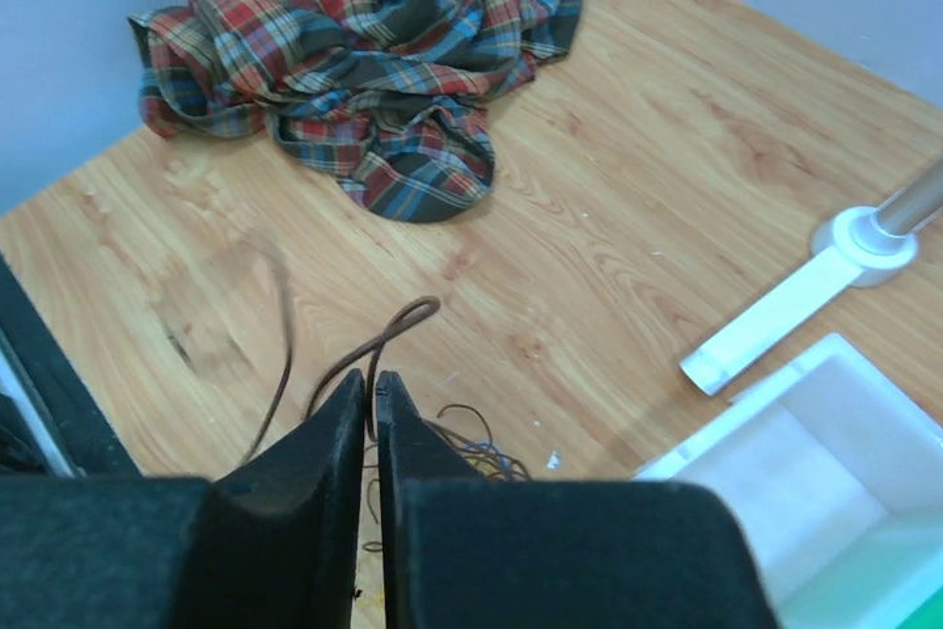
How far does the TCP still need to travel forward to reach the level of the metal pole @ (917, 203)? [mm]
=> 214 mm
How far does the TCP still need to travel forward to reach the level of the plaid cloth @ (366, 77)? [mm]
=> 354 mm
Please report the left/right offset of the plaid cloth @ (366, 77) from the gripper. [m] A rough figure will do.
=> left: 0.02 m
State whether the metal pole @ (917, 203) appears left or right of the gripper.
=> right
